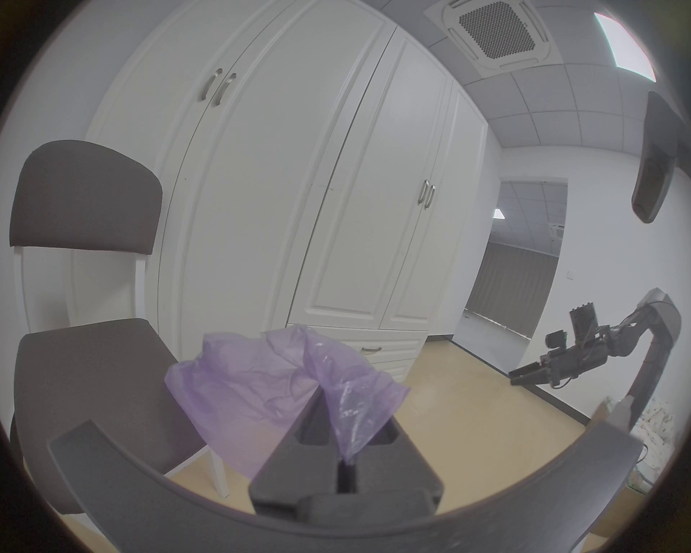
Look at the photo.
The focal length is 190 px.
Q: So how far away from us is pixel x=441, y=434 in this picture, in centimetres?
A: about 73.3 cm
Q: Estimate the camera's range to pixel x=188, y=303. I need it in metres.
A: about 0.428 m
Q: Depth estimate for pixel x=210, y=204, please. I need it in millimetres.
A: about 393 mm
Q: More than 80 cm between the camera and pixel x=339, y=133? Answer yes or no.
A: no
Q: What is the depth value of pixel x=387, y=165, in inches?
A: about 22.8 in
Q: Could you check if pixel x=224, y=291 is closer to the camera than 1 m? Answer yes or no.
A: yes
